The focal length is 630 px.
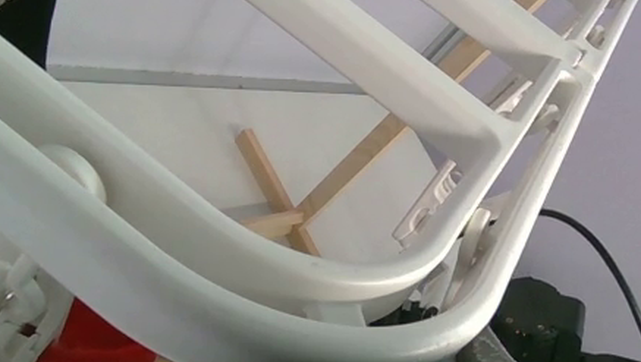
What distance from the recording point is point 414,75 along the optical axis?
211 millimetres

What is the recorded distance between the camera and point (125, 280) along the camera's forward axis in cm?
11.5

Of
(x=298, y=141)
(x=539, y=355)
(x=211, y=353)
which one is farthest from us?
(x=298, y=141)

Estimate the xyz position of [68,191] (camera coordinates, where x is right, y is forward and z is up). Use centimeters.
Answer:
(-4.3, 11.8, -0.2)

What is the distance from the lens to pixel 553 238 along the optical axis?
943mm

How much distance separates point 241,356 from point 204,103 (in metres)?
0.744

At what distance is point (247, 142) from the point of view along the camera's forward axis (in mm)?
821

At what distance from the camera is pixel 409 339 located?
11.4 centimetres

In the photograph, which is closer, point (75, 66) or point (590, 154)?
point (75, 66)

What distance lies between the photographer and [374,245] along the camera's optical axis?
0.849 metres

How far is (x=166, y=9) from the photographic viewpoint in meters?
0.766

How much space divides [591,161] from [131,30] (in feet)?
2.078

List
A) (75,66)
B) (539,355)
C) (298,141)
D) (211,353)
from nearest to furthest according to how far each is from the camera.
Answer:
(211,353), (539,355), (75,66), (298,141)

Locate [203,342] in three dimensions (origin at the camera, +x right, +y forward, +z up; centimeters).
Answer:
(-2.0, 11.2, -2.8)

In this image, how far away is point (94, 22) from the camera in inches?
28.89

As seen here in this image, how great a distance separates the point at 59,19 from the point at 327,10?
57.0 cm

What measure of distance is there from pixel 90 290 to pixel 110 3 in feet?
2.168

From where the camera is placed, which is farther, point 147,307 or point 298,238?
point 298,238

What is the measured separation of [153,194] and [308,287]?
0.116 feet

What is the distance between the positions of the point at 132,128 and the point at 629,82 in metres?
0.647

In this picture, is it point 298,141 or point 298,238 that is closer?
point 298,238

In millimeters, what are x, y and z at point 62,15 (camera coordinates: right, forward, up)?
(-257, 706, 166)

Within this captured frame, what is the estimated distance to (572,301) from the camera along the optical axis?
425 millimetres
